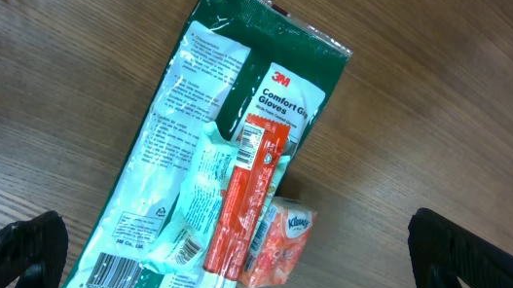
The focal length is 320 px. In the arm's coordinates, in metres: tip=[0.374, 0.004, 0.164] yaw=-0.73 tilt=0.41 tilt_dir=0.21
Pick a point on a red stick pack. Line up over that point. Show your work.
Red stick pack: pixel (265, 132)
Going straight down, the gripper lands at: (192, 135)
Offset right in the picture ~ 0.049 m
Offset up in the picture ~ 0.006 m
Picture right, in the arm's axes = (cos(yaw), sin(yaw)) = (cos(-0.73), sin(-0.73)) = (0.745, -0.667)
Picture up, in the arm's axes = (-sin(yaw), cos(yaw)) = (0.667, 0.745)
Move = offset right * picture right + offset up * picture up = 0.049 * (0.745, -0.667) + 0.006 * (0.667, 0.745) = (0.041, -0.028) m
Target = tip + move = (0.374, 0.004) + (0.041, -0.028) = (0.415, -0.024) m
Distance to move = sqrt(0.041**2 + (-0.028)**2) = 0.050 m
Lined up before moving (within 0.02 m)? 0.050 >= 0.02, so no
